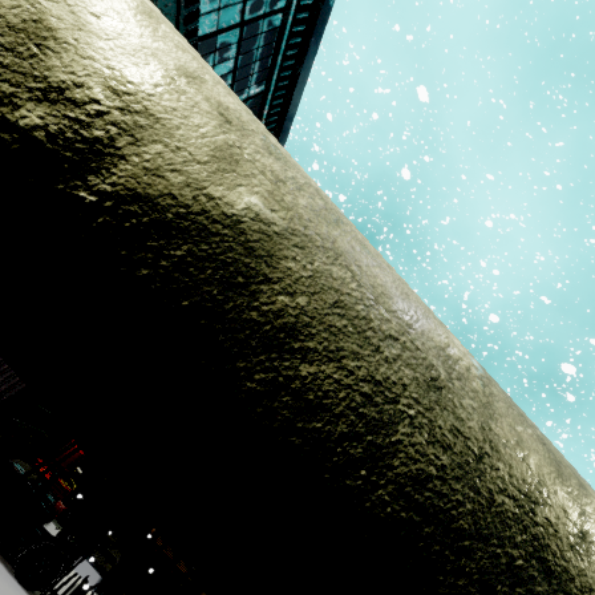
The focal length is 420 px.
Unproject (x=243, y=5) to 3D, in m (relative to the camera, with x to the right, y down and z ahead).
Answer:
(-0.55, -3.12, 5.01)

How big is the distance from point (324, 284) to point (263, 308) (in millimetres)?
160

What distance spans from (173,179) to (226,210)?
129 mm

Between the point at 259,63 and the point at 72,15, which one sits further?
the point at 259,63

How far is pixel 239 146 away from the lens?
110cm

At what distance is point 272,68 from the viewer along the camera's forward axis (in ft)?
20.4

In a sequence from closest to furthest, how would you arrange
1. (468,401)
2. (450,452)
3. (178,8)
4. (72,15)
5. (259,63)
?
(450,452) < (468,401) < (72,15) < (178,8) < (259,63)

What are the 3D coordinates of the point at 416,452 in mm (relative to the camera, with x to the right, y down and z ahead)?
(262, 340, 878)

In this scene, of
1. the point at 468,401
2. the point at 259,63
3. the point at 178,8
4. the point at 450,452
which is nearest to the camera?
the point at 450,452

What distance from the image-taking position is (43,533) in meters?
8.46

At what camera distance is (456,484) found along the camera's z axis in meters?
0.87

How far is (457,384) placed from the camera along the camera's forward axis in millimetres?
1008

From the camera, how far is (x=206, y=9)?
4689mm

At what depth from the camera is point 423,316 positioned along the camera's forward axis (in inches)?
44.2

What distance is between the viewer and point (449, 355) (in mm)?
1077

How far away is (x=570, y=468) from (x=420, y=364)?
617 mm

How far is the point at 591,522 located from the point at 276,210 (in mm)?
1105

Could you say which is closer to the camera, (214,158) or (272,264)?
(272,264)

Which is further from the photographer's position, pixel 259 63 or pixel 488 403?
pixel 259 63

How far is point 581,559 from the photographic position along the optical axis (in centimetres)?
89

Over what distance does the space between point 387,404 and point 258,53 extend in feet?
19.5

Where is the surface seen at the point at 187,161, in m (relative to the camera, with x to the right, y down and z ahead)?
(-0.24, -0.30, 1.01)

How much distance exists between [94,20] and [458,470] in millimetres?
1337
